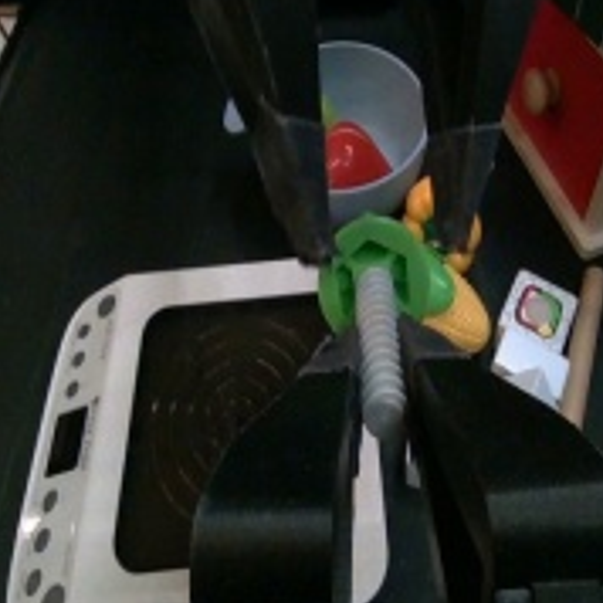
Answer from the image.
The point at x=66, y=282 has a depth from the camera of 0.374 m.
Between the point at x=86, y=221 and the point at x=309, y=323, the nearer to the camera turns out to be the point at x=309, y=323.
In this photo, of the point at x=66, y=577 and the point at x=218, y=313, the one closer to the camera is the point at x=66, y=577.
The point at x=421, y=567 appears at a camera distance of 0.267 m.
